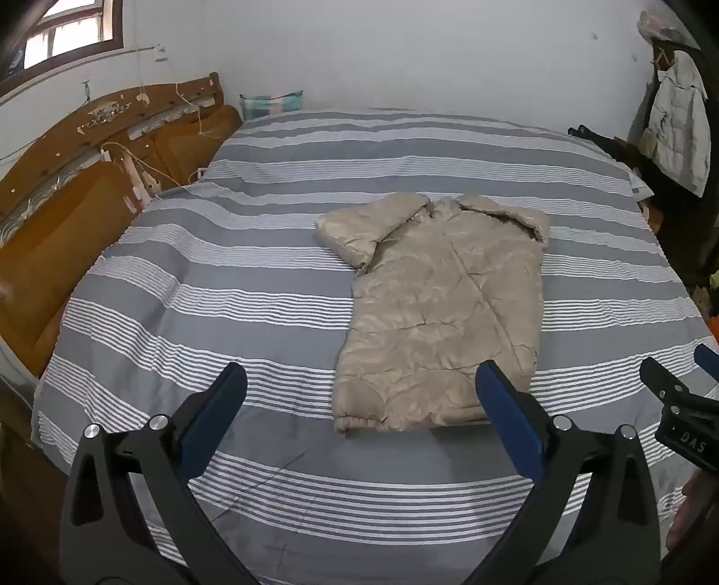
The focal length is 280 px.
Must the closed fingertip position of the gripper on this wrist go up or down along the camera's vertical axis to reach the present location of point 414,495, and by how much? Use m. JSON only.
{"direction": "down", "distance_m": 0.240}

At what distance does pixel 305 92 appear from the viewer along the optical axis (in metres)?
1.408

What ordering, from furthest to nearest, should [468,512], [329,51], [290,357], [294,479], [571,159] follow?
1. [329,51]
2. [571,159]
3. [290,357]
4. [294,479]
5. [468,512]

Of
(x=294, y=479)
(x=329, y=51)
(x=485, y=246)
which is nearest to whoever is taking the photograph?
(x=294, y=479)

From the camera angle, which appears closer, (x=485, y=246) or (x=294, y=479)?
(x=294, y=479)

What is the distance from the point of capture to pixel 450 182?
965 millimetres

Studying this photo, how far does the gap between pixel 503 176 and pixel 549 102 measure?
101.8cm

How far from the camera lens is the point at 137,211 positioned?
2.776ft

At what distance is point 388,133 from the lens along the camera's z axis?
106.1 centimetres

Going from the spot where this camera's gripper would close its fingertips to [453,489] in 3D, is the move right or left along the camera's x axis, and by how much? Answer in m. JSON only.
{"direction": "right", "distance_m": 0.128}

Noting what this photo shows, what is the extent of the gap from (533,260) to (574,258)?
31.3 centimetres

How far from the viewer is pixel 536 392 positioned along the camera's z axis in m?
0.381

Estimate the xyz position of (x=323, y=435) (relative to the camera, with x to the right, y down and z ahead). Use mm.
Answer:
(-53, 215, 367)

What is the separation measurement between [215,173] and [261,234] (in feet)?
1.860

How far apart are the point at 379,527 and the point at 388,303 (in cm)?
37.6

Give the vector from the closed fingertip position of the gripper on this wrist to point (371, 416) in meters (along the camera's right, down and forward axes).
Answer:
(0.016, 0.136, 0.216)

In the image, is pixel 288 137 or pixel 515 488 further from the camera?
pixel 288 137

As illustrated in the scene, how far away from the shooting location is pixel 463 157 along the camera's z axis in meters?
0.989

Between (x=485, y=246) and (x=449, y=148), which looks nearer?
(x=485, y=246)

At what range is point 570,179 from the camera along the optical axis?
88.2 centimetres

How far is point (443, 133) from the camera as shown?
3.367 feet

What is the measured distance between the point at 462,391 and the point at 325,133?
1.172 meters

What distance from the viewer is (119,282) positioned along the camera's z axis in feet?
1.776

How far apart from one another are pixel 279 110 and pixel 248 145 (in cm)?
56.2

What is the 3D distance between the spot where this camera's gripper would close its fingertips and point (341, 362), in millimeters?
303

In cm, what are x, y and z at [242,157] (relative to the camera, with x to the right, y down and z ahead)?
(-53.0, -59.5, 108.2)

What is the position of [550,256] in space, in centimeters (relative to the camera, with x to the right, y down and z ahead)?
(54.3, -9.3, 65.3)
